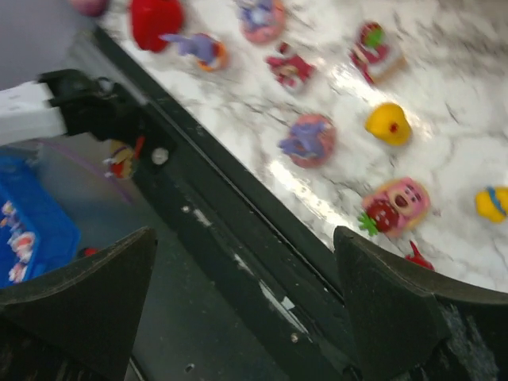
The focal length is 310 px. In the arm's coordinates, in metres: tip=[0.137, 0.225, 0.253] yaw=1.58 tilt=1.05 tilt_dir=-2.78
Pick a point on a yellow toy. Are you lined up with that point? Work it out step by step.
Yellow toy: pixel (386, 123)
Going straight down, the gripper lands at: (358, 222)
Offset right in the image ≈ 0.043 m
Offset up in the image ≈ 0.093 m
Image right, in the arm's axes = (cos(yaw), sin(yaw)) = (cos(1.58), sin(1.58)) = (-0.009, 1.000)
Image up, in the arm's axes = (-sin(yaw), cos(yaw)) = (-1.000, -0.009)
Move = offset right * image right + offset up * image up = 0.043 * (-0.009, 1.000) + 0.093 * (-1.000, -0.009) = (-0.093, 0.042) m
Goal = tip + move = (0.137, 0.225) + (-0.093, 0.042) = (0.044, 0.267) m
Distance to move = sqrt((-0.093)^2 + 0.042^2) = 0.102 m
Lined up (within 0.02 m)? 0.102 >= 0.02, so no
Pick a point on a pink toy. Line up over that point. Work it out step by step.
Pink toy: pixel (399, 204)
Going straight down, the gripper lands at: (358, 222)
Offset right in the image ≈ 0.048 m
Offset up in the image ≈ 0.018 m
Image right, in the arm's axes = (cos(yaw), sin(yaw)) = (cos(1.58), sin(1.58)) = (-0.009, 1.000)
Image up, in the arm's axes = (-sin(yaw), cos(yaw)) = (-1.000, -0.009)
Move = offset right * image right + offset up * image up = 0.048 * (-0.009, 1.000) + 0.018 * (-1.000, -0.009) = (-0.018, 0.048) m
Goal = tip + move = (0.137, 0.225) + (-0.018, 0.048) = (0.119, 0.273) m
Distance to move = sqrt((-0.018)^2 + 0.048^2) = 0.051 m
Lined up before the move (within 0.02 m)? 0.051 >= 0.02, so no
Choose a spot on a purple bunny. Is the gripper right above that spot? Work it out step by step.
Purple bunny: pixel (200, 45)
Going straight down, the gripper lands at: (358, 222)
Offset right in the image ≈ -0.162 m
Offset up in the image ≈ 0.219 m
Image right, in the arm's axes = (cos(yaw), sin(yaw)) = (cos(1.58), sin(1.58)) = (-0.009, 1.000)
Image up, in the arm's axes = (-sin(yaw), cos(yaw)) = (-1.000, -0.009)
Move = offset right * image right + offset up * image up = -0.162 * (-0.009, 1.000) + 0.219 * (-1.000, -0.009) = (-0.218, -0.164) m
Goal = tip + move = (0.137, 0.225) + (-0.218, -0.164) = (-0.081, 0.061) m
Distance to move = sqrt((-0.218)^2 + (-0.164)^2) = 0.273 m
Lined up (within 0.02 m)? 0.273 >= 0.02, so no
